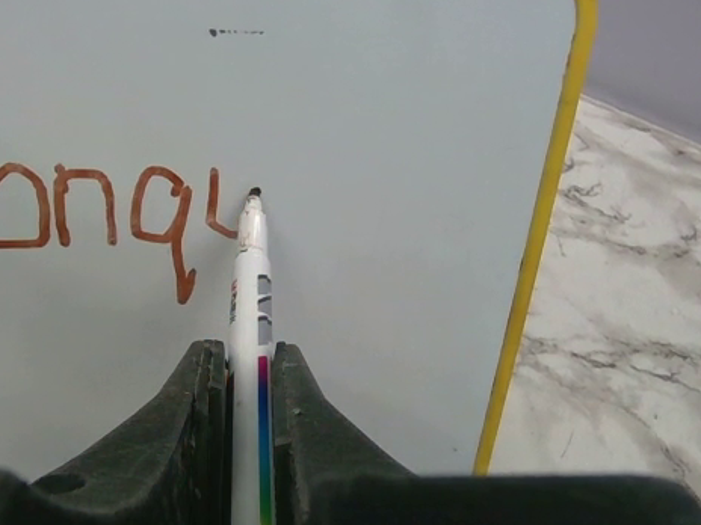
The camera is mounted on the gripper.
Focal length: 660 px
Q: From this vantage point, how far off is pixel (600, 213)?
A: roughly 50.1 centimeters
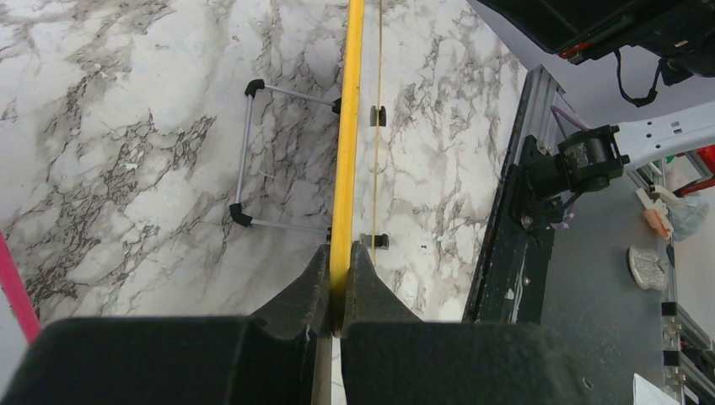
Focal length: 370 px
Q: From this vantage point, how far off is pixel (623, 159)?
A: roughly 49.5 centimeters
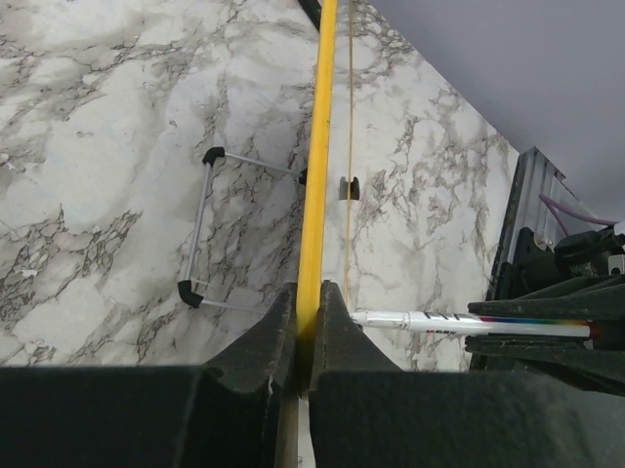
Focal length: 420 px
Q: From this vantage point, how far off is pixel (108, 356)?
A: roughly 30.8 centimeters
